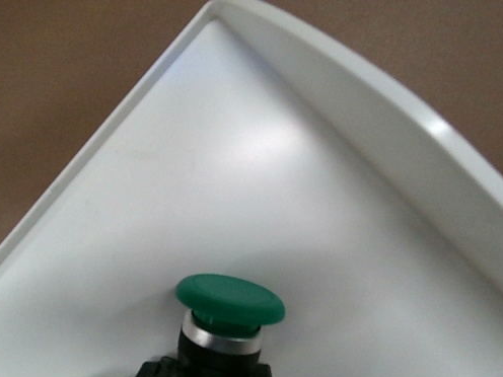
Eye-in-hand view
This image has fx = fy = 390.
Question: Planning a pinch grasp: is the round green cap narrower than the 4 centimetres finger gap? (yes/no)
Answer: yes

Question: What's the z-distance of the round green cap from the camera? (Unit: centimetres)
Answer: 14.7 centimetres

